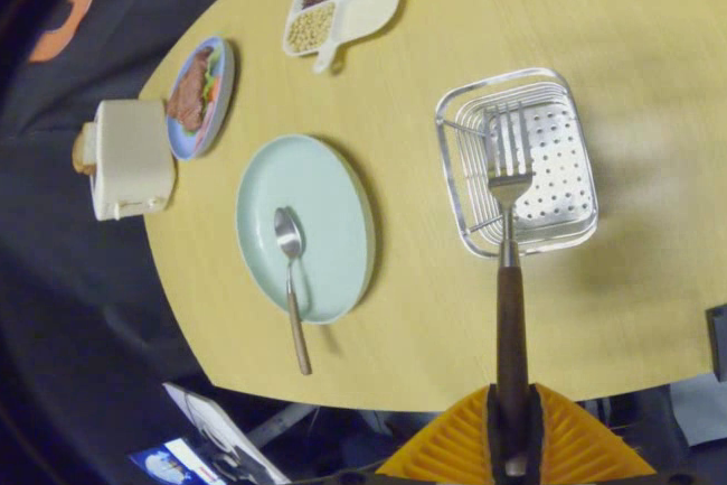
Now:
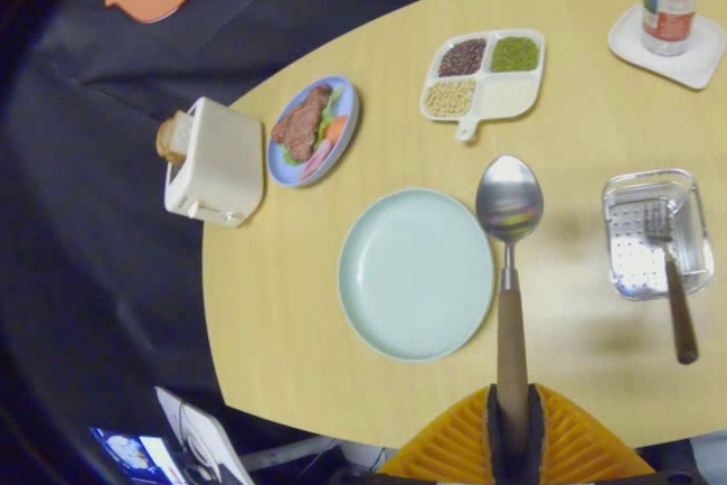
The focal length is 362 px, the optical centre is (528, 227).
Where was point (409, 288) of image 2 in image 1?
[302, 245]
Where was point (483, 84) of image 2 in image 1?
[343, 5]
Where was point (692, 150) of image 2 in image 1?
[596, 37]
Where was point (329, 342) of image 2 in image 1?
[257, 311]
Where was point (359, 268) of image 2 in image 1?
[257, 231]
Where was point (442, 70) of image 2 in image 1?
[305, 1]
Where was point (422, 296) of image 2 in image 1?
[314, 251]
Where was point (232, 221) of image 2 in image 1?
[156, 207]
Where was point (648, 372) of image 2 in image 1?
[565, 323]
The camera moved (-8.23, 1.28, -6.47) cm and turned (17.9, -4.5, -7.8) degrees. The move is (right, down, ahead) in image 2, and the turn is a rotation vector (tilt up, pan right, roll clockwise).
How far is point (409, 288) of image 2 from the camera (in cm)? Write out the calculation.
Same point in image 1: (302, 245)
Lens distortion: too large to triangulate
Estimated depth ≈ 38.4 cm
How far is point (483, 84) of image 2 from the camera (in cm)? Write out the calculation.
Same point in image 1: (343, 5)
Lens distortion: too large to triangulate
Estimated depth ≈ 42.3 cm
